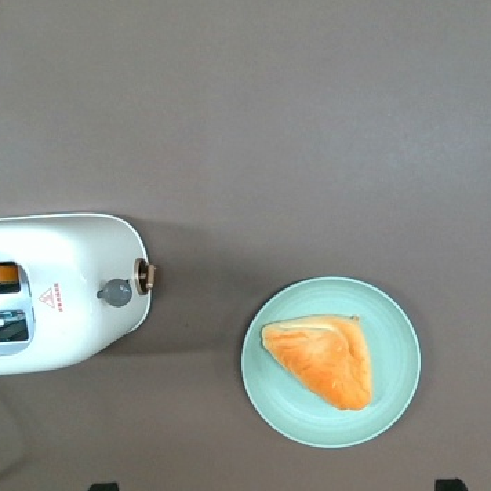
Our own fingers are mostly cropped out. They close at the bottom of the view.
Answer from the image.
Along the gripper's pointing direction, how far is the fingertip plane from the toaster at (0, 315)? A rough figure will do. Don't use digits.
Thirty-one centimetres.
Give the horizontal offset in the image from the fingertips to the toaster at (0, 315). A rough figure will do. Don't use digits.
Twenty-seven centimetres to the left.
